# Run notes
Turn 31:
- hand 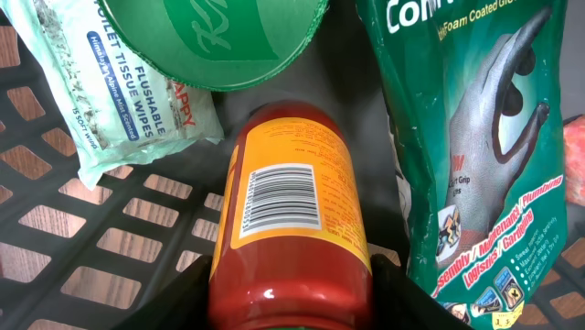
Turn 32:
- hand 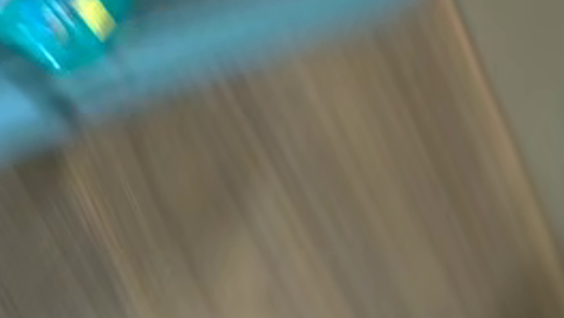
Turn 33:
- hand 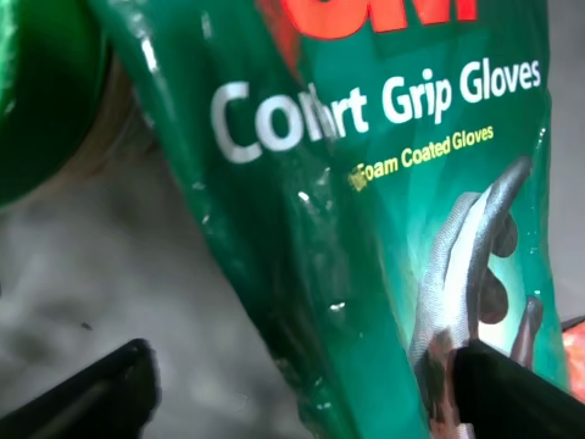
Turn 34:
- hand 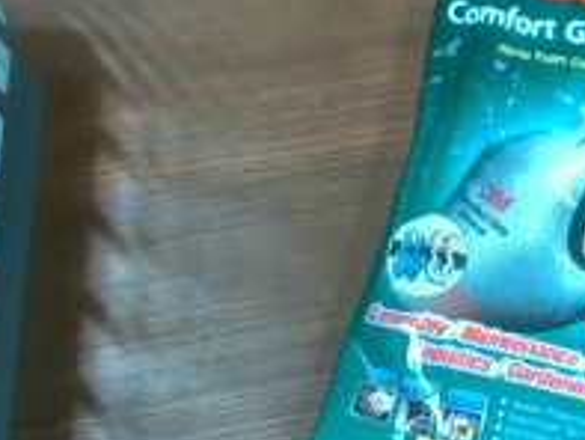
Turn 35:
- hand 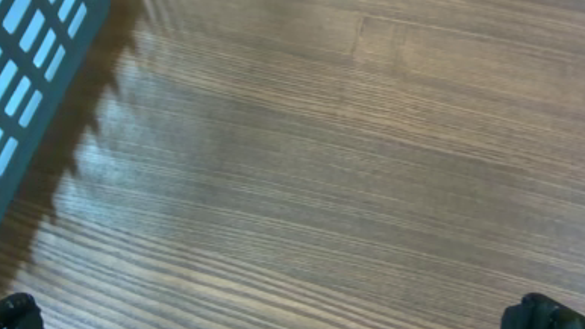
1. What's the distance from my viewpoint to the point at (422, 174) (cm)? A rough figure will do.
37
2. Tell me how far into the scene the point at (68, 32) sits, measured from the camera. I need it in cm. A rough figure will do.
34
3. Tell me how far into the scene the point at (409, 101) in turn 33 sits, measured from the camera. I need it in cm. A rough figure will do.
8
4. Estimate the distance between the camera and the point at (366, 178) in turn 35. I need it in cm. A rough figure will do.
37
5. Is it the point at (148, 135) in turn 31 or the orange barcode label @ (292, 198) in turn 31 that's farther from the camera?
point at (148, 135) in turn 31
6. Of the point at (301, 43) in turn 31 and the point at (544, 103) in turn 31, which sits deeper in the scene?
point at (544, 103) in turn 31
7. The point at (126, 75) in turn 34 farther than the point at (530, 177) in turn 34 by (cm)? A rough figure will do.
9
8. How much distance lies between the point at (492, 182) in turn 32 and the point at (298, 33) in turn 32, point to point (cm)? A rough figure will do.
46
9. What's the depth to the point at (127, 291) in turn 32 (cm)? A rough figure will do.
48
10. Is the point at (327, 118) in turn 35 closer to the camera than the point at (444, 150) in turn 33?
no
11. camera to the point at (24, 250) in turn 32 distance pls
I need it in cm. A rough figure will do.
45
